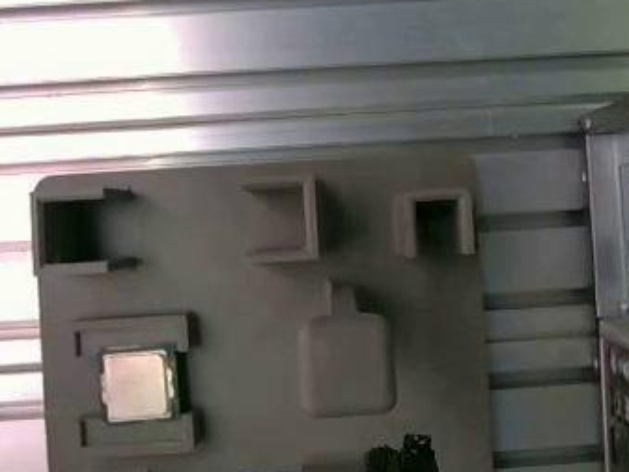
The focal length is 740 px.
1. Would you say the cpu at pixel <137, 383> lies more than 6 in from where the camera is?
Yes.
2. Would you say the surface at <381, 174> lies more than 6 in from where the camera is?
Yes.
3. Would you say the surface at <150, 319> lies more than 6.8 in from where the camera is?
Yes.
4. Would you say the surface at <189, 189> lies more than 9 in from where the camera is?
Yes.
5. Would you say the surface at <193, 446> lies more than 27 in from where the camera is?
No.
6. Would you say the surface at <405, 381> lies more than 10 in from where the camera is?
Yes.
